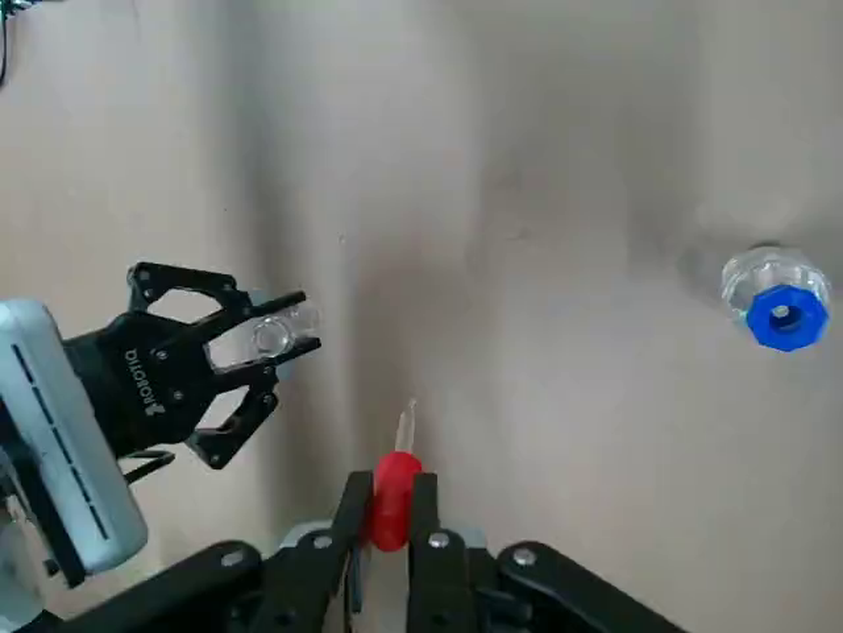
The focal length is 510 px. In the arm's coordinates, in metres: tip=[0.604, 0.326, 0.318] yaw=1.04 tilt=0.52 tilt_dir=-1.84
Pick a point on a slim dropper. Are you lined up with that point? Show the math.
Slim dropper: pixel (391, 508)
Spot straight below the gripper: (597, 302)
Error right in the image ~ 0.006 m (measured parallel to the ground, though from here the point appears left of the landing spot)
Error up in the image ~ 0.006 m (measured parallel to the ground, though from here the point appears below the landing spot)
Image right, in the arm's axes = (cos(yaw), sin(yaw)) = (cos(1.04), sin(1.04)) = (0.506, 0.862)
Image up, in the arm's axes = (-sin(yaw), cos(yaw)) = (-0.862, 0.506)
Move = error right * image right + error up * image up = 0.006 * (0.506, 0.862) + 0.006 * (-0.862, 0.506) = (-0.002, 0.008) m
New position = tip + move = (0.604, 0.326) + (-0.002, 0.008) = (0.602, 0.334) m
Distance to move = sqrt((-0.002)**2 + 0.008**2) = 0.008 m
Lined up (within 0.02 m)? 0.008 < 0.02, so yes
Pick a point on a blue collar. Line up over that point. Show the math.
Blue collar: pixel (790, 317)
Spot straight below the gripper: (597, 302)
Error right in the image ~ 0.120 m
Error up in the image ~ 0.022 m (measured parallel to the ground, though from here the point appears below the landing spot)
Image right, in the arm's axes = (cos(yaw), sin(yaw)) = (cos(1.04), sin(1.04)) = (0.506, 0.862)
Image up, in the arm's axes = (-sin(yaw), cos(yaw)) = (-0.862, 0.506)
Move = error right * image right + error up * image up = 0.120 * (0.506, 0.862) + 0.022 * (-0.862, 0.506) = (0.042, 0.115) m
New position = tip + move = (0.604, 0.326) + (0.042, 0.115) = (0.646, 0.441) m
Distance to move = sqrt(0.042**2 + 0.115**2) = 0.122 m
Lined up already (within 0.02 m)? 0.122 >= 0.02, so no
